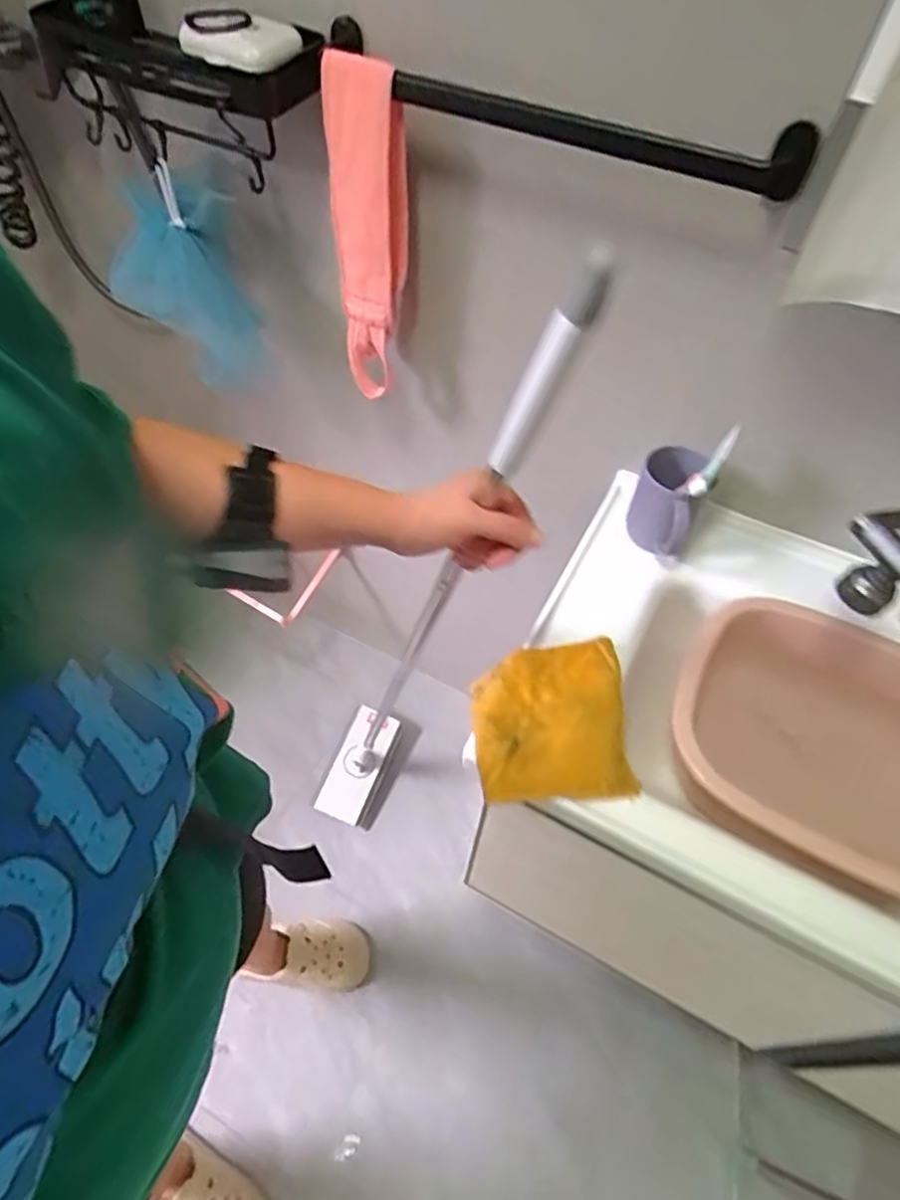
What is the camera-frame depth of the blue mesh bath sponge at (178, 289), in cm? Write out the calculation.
Opposite edges: (156, 169), (225, 383)
Physical size parallel to the image plane ~ 30.2 cm
Apparent size = sqrt((225 - 156)**2 + (383 - 169)**2) = 225 px
Focal length ~ 650 px
Distance = focal length * physical size / apparent size = 650 * 30.2 / 225 = 87.2 cm
